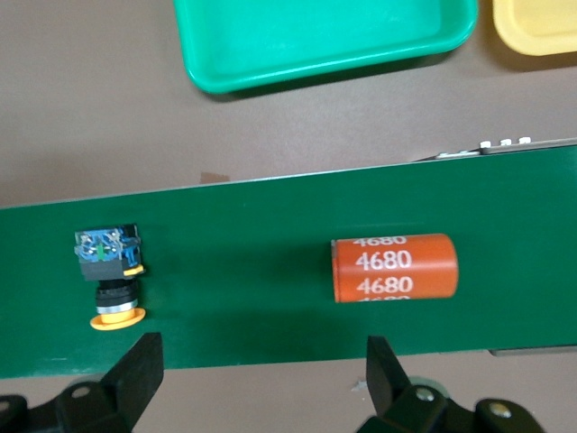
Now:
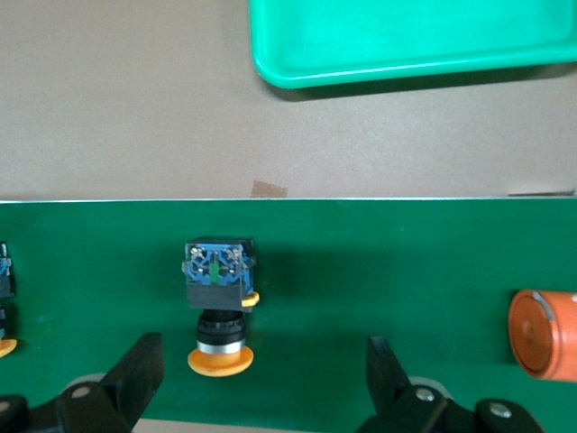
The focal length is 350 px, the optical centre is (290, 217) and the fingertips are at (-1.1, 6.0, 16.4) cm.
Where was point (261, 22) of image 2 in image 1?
[189, 38]
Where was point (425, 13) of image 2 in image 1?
[326, 20]
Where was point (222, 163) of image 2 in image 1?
[172, 160]
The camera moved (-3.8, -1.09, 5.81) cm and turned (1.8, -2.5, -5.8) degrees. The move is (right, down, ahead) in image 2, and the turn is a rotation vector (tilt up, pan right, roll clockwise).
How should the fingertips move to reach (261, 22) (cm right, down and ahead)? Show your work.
In image 1: (189, 38)
Lens distortion: small
Corrected for the turn = (189, 38) rotated by (-1.8, 2.5, 5.8) degrees = (224, 45)
Disparity in x = 224 − 261 = -37 px
Pixels from centre = 224 − 290 = -66 px
Depth = (focal length × move right − pixels from centre × move ahead) / disparity = (350 × (-3.8) − (-66) × 5.81) / (-37) = (-1330 − (-383.46)) / (-37) = -946.54 / (-37) = 25.6 cm
Right of the camera ≈ -2.1 cm
Down from the camera ≈ -14.5 cm
Offset = (right, down, depth) − fingertips = (-2.1, -14.5, 25.6) − (-1.1, 6.0, 16.4) = (-1.0, -20.5, 9.2) cm
Between the fingers? no
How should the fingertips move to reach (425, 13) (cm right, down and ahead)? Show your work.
In image 1: (326, 20)
Lens distortion: small
Corrected for the turn = (326, 20) rotated by (-1.8, 2.5, 5.8) degrees = (360, 38)
Disparity in x = 360 − 425 = -65 px
Pixels from centre = 360 − 290 = 70 px
Depth = (focal length × move right − pixels from centre × move ahead) / disparity = (350 × (-3.8) − 70 × 5.81) / (-65) = (-1330 − 406.7) / (-65) = -1736.7 / (-65) = 26.7 cm
Right of the camera ≈ 10.4 cm
Down from the camera ≈ -15.7 cm
Offset = (right, down, depth) − fingertips = (10.4, -15.7, 26.7) − (-1.1, 6.0, 16.4) = (11.5, -21.7, 10.3) cm
Between the fingers? no
